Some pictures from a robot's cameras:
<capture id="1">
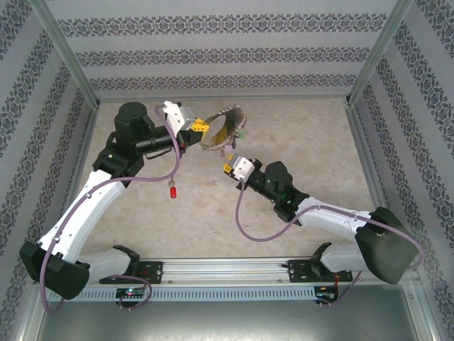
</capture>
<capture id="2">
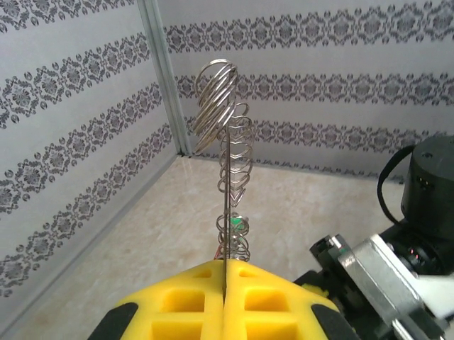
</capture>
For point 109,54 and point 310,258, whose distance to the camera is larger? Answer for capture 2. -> Point 109,54.
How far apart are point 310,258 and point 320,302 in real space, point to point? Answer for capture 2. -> 50.9 centimeters.
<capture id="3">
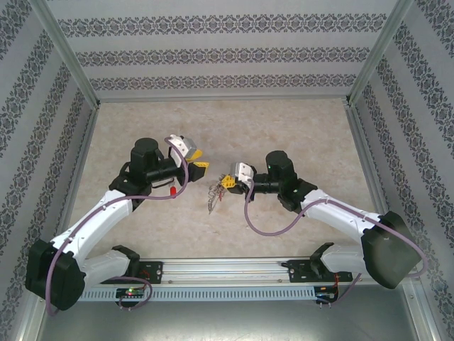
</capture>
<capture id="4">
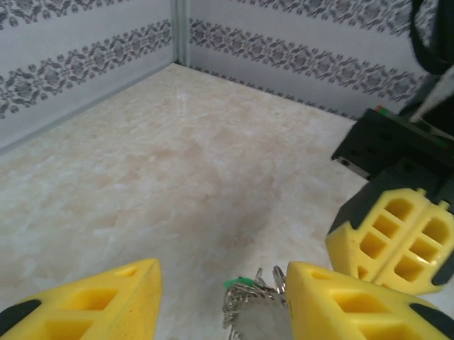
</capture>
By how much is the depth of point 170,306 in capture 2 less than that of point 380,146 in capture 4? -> 8.8 centimeters.
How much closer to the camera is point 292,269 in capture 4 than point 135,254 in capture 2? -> 51.5 centimeters.
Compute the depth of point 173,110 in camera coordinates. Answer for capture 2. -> 89.0 centimeters.
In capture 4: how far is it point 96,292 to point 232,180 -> 40.0 centimeters.
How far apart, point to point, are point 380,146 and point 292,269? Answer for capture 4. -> 11.1 centimeters.
